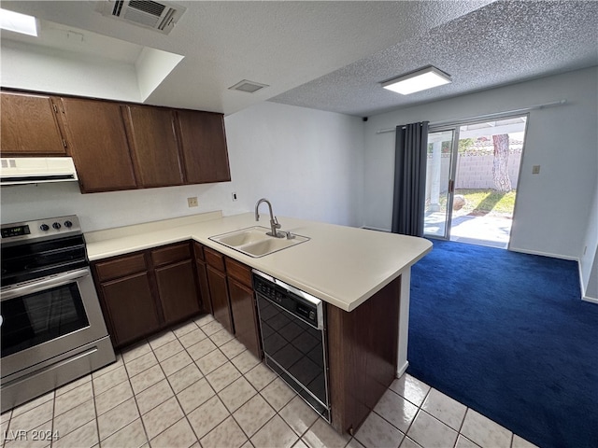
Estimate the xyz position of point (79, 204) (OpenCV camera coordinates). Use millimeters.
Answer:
(-1918, -168, 2098)

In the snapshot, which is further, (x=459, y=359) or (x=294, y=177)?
(x=294, y=177)

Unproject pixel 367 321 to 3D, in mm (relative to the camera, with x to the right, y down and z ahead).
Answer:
(361, 514, 1261)

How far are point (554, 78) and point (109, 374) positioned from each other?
18.7ft

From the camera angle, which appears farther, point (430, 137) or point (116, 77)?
point (430, 137)

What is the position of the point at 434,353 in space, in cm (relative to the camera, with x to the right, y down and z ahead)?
(106, 101, 187)

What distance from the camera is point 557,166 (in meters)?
3.19

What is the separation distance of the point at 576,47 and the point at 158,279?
14.5 ft

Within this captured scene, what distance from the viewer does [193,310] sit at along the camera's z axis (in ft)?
7.73

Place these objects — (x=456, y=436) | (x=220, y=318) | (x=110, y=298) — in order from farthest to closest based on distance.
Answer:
(x=220, y=318)
(x=110, y=298)
(x=456, y=436)

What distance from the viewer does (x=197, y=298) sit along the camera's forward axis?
7.77 feet

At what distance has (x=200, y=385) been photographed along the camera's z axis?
5.52 feet

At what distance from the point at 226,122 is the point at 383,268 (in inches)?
103

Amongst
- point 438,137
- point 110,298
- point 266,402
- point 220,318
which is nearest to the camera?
point 266,402

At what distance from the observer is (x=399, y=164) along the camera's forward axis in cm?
456

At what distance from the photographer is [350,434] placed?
4.33 ft

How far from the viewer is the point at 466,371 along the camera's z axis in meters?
1.69

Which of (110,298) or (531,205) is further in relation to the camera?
(531,205)

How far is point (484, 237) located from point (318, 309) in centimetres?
442

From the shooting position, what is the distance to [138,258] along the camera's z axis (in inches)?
77.5

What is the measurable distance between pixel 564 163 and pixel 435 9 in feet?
11.6

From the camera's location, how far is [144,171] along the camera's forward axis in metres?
2.17

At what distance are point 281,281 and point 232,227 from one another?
131 cm
